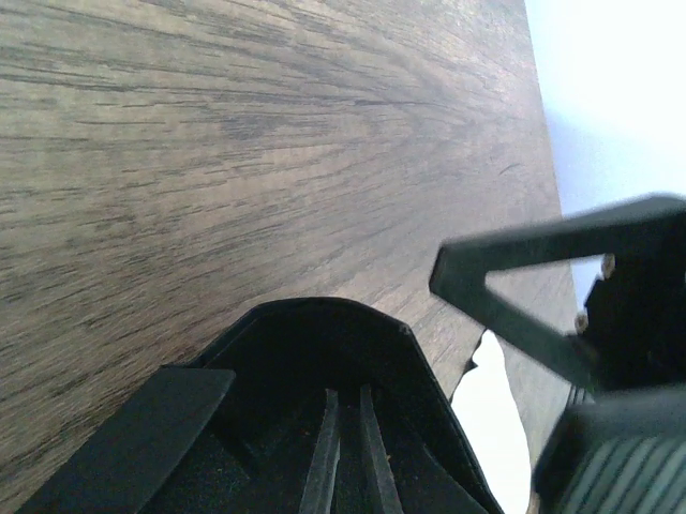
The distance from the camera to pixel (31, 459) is 7.3 cm.
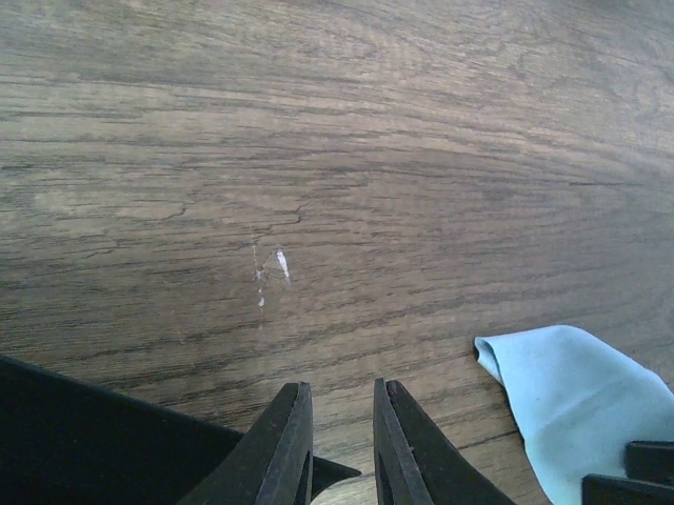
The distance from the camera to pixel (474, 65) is 24.6 cm.
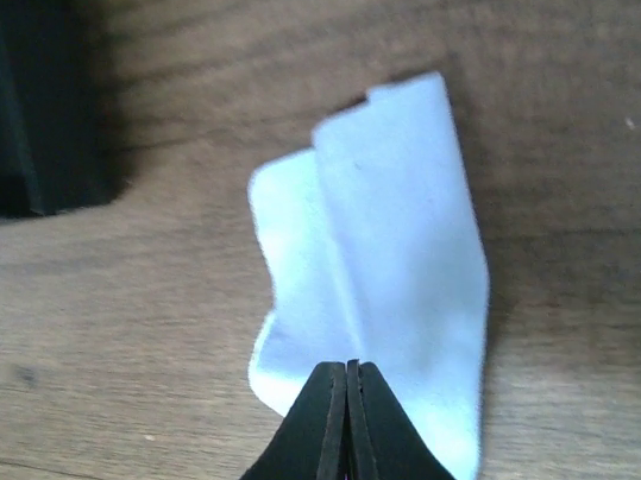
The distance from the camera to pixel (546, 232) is 11.5 cm.
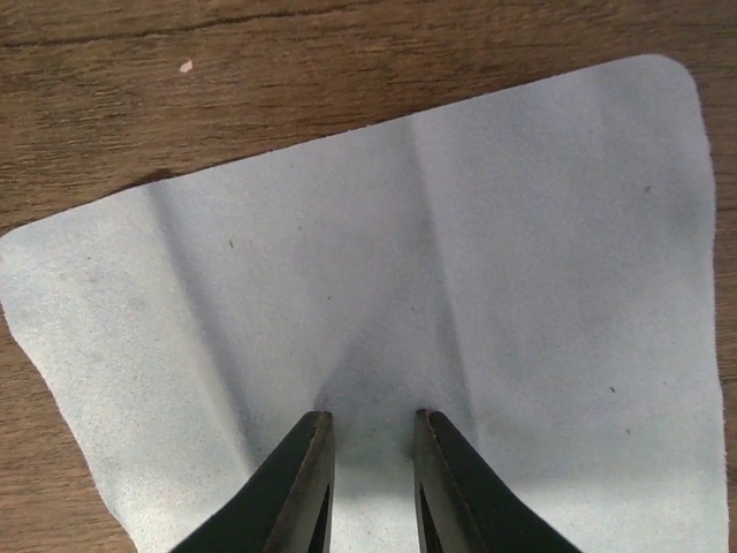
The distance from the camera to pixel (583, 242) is 8.5 cm.
